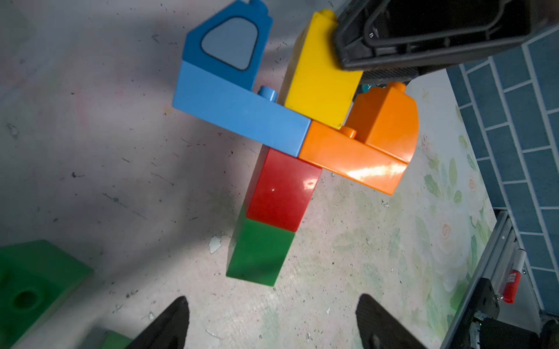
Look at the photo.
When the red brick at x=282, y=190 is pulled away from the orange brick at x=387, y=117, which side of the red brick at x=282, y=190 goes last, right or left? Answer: right
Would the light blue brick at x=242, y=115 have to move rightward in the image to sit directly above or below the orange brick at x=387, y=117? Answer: yes
